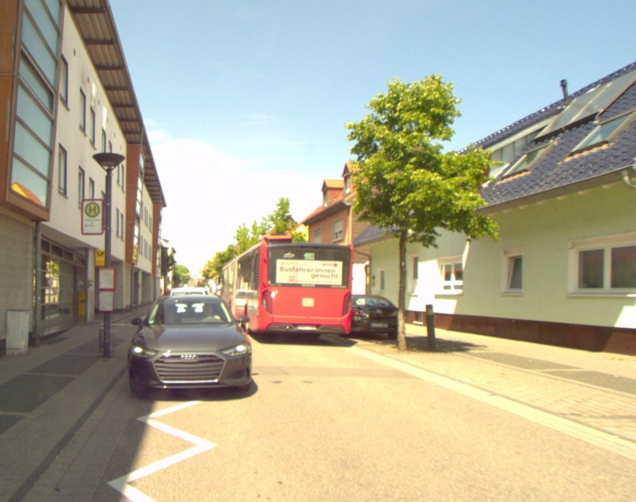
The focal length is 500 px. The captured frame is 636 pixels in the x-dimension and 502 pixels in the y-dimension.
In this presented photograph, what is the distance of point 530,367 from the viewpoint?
12.2m

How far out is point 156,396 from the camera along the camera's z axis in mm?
6072

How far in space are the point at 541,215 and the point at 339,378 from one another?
9.54 m

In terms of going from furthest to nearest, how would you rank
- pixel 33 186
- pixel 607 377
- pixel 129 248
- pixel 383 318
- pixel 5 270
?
pixel 129 248 → pixel 383 318 → pixel 607 377 → pixel 33 186 → pixel 5 270

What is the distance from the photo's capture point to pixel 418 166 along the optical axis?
13.5 metres

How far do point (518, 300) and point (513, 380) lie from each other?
7146 millimetres

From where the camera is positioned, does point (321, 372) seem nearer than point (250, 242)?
Yes

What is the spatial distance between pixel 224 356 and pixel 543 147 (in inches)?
561

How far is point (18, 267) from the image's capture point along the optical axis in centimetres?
983

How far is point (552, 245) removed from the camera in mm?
16020

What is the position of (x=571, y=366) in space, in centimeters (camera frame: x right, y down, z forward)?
(517, 260, 1263)

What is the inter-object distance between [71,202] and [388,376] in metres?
10.9

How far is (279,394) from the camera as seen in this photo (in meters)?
7.66

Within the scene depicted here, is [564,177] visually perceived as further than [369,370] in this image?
Yes

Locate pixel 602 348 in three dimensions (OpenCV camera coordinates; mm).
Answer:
(6400, 2438, 14178)

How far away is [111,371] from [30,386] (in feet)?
6.72

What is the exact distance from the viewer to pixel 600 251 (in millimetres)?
14674

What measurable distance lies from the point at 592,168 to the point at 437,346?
580 centimetres

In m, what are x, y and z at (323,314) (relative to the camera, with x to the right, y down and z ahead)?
(-0.05, 1.68, 13.24)

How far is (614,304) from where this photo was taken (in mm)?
13993

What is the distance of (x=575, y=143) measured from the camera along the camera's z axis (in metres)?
16.7

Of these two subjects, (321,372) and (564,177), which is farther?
(564,177)

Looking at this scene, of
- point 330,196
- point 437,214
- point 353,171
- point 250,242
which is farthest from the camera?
point 250,242
